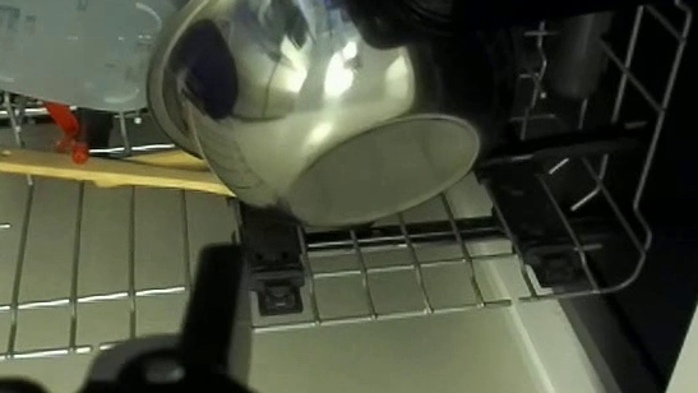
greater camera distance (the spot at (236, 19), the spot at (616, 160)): spot at (616, 160)
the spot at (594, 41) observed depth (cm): 69.9
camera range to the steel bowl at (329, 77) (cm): 57.5
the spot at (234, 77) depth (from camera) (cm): 59.4
